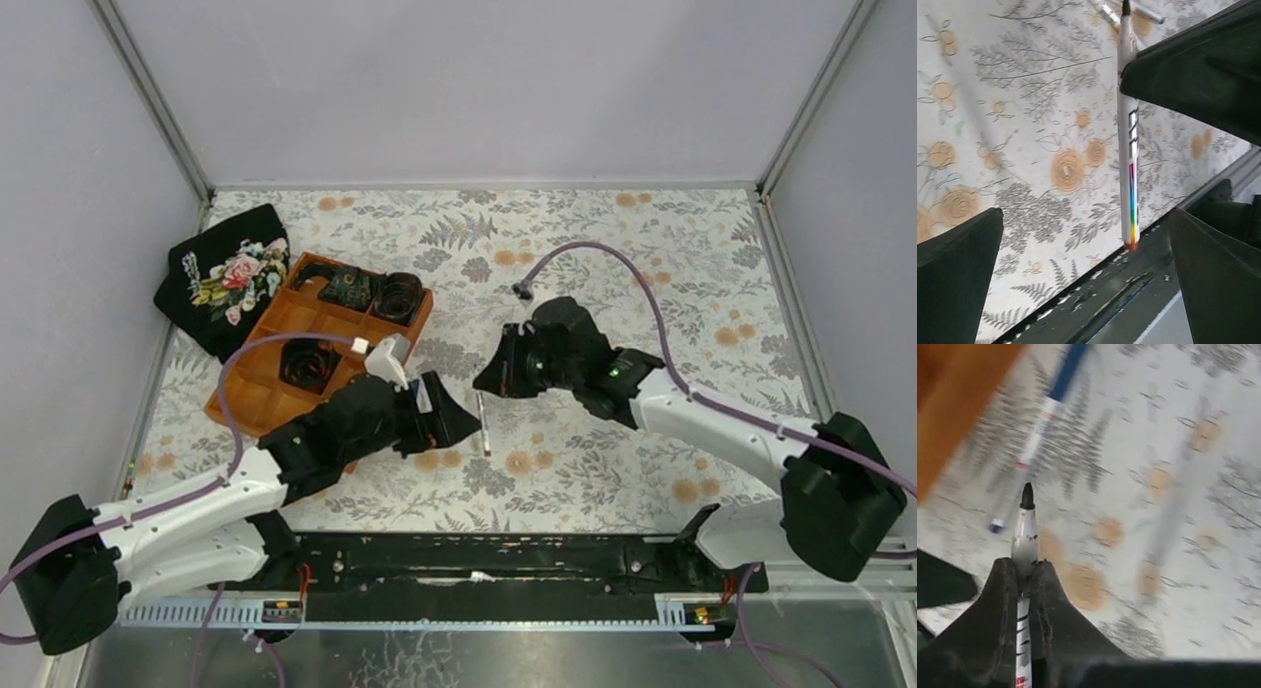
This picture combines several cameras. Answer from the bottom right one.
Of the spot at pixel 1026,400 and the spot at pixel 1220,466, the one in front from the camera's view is the spot at pixel 1220,466.
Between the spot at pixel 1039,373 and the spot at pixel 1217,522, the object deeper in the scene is the spot at pixel 1039,373.
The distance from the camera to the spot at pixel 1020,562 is 14cm.
